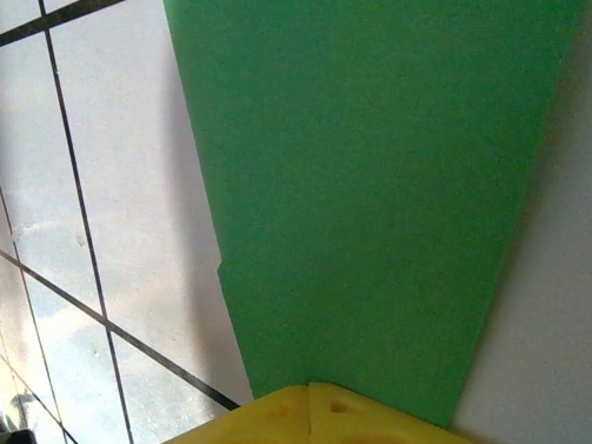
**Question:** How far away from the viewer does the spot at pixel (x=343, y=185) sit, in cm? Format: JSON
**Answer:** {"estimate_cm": 7.4}

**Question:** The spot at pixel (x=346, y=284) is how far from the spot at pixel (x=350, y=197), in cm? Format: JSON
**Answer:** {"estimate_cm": 1.5}

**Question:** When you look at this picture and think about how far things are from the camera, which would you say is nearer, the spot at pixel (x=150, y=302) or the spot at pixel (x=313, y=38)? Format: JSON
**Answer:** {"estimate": "spot at pixel (x=313, y=38)"}

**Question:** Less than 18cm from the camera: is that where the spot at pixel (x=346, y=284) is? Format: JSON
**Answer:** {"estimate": true}

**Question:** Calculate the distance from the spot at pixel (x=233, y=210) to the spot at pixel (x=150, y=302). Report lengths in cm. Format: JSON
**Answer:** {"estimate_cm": 5.9}

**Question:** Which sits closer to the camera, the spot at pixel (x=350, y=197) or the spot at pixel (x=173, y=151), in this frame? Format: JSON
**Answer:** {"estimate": "spot at pixel (x=350, y=197)"}

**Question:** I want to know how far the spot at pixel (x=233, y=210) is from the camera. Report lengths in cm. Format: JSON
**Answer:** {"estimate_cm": 9.4}

